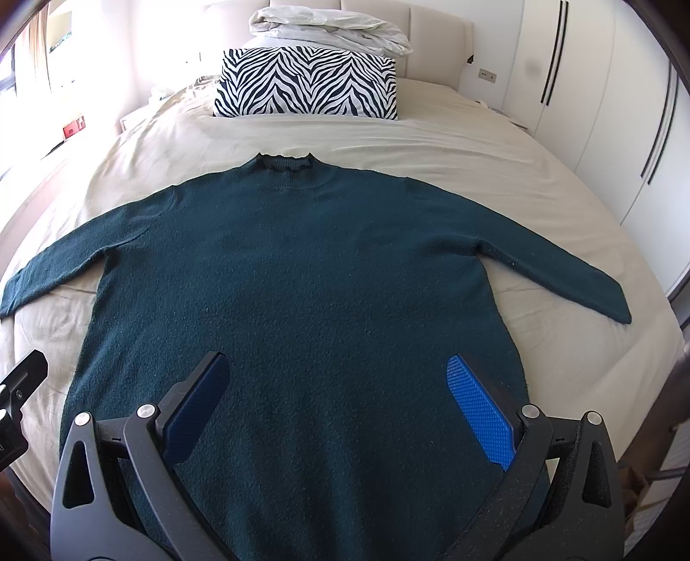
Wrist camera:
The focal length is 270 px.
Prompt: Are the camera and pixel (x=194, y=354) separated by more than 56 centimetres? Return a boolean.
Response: false

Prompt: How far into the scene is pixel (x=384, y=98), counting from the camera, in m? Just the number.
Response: 0.714

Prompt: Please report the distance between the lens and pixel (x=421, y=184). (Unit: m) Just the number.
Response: 0.471

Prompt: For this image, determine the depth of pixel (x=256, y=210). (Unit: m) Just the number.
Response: 0.402

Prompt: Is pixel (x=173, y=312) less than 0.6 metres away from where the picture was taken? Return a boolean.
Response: true

